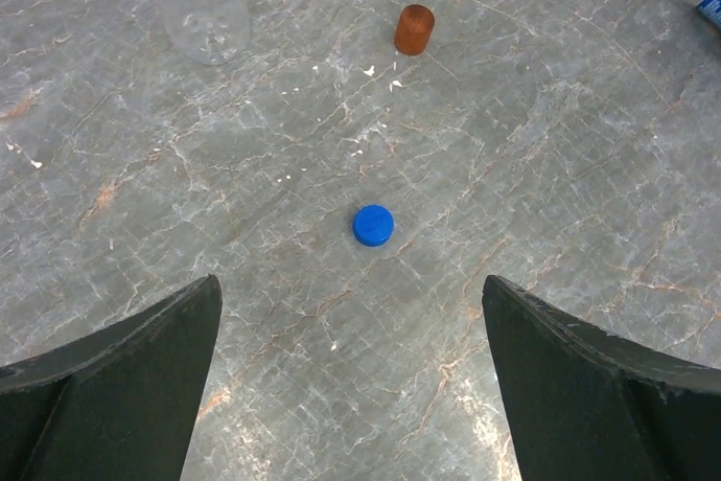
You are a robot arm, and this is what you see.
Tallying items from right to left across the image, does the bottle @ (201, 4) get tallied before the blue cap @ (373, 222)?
no
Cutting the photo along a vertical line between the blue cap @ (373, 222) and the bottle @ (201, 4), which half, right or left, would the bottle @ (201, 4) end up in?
left
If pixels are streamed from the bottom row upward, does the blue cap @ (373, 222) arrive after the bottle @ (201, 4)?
no
